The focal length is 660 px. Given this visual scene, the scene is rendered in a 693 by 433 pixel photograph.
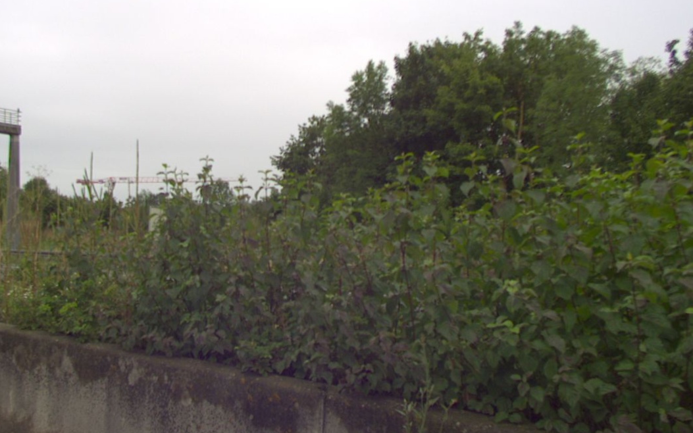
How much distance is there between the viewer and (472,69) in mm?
33070

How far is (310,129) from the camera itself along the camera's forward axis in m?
42.6

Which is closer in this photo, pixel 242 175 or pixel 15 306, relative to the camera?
pixel 242 175

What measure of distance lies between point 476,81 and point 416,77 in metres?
4.77

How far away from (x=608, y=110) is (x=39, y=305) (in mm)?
27613

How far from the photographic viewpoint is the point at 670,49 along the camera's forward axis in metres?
32.6

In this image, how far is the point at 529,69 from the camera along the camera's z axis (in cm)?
3375

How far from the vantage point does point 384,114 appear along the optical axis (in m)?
37.8

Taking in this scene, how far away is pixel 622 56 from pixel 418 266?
27.2 meters

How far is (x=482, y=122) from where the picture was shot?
3253 centimetres

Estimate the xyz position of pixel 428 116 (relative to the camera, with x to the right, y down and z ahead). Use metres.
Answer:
(3.86, -4.72, 32.92)

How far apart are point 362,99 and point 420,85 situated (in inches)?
122

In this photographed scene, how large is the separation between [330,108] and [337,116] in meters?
2.08

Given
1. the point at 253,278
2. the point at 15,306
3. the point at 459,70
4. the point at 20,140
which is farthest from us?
the point at 20,140

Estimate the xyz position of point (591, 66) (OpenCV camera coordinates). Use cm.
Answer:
(978, -594, 2868)

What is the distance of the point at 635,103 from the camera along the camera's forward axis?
2907cm

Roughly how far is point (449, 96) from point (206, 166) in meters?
30.1

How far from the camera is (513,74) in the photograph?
32578mm

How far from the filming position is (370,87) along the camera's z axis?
118 ft

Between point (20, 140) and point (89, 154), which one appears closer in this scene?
point (89, 154)

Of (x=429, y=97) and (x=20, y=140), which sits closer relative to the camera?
(x=429, y=97)

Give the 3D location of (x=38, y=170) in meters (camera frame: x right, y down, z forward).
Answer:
(-3.26, -0.47, 6.55)

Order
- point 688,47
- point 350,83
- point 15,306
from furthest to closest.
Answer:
point 350,83, point 688,47, point 15,306
